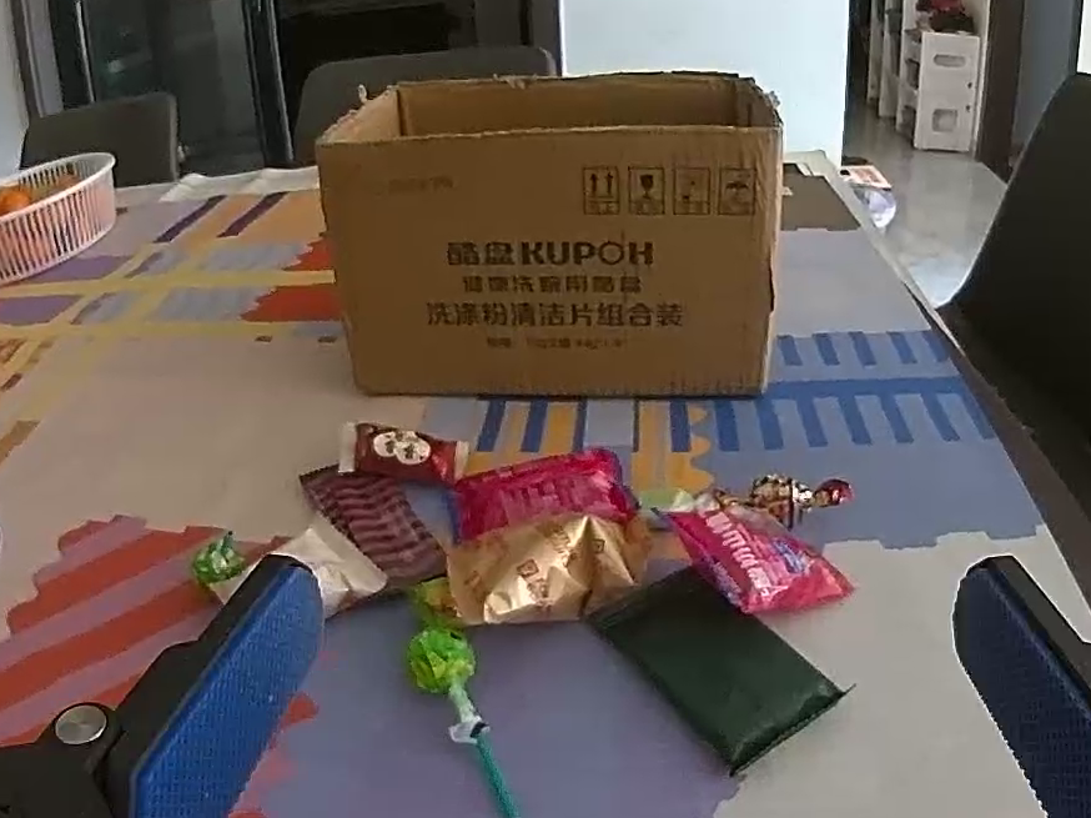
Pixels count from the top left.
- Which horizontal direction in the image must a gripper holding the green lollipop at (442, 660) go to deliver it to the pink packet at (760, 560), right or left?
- right
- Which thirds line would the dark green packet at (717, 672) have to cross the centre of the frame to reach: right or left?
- left
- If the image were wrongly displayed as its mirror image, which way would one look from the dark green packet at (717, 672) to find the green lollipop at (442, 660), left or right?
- right
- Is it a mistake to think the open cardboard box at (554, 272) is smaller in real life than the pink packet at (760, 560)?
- yes
